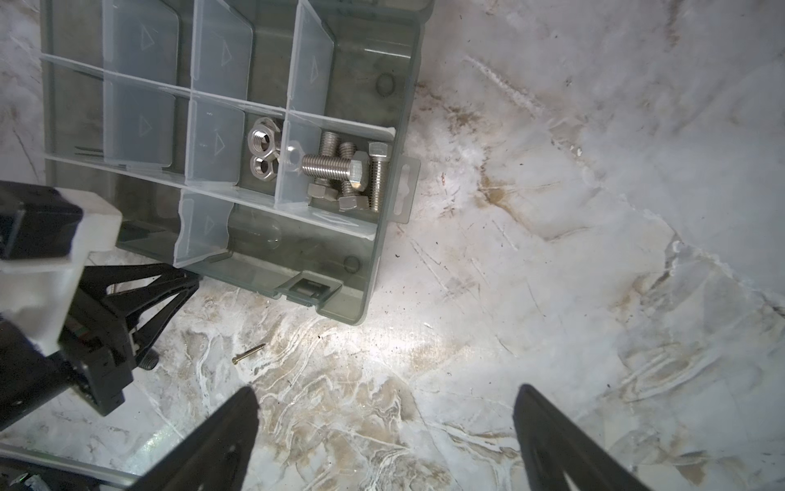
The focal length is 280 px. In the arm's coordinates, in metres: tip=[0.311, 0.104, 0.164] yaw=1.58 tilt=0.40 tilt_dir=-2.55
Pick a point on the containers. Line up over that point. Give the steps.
Containers: pixel (382, 51)
Spot straight below the gripper: (423, 282)
Gap right in the picture ≈ -0.034 m
Gap up in the picture ≈ 0.172 m
Picture right, in the arm's axes = (cos(yaw), sin(yaw)) = (cos(1.58), sin(1.58)) = (-0.009, 1.000)
Picture up, in the arm's axes = (-sin(yaw), cos(yaw)) = (-1.000, -0.009)
Move = gap right * picture right + gap up * picture up = -0.034 * (-0.009, 1.000) + 0.172 * (-1.000, -0.009) = (-0.172, -0.036) m
Target = tip + move = (0.311, 0.104) + (-0.172, -0.036) = (0.139, 0.068) m
Length of the move = sqrt((-0.172)^2 + (-0.036)^2) = 0.176 m
Lined up to begin with (within 0.02 m)? 0.176 >= 0.02, so no
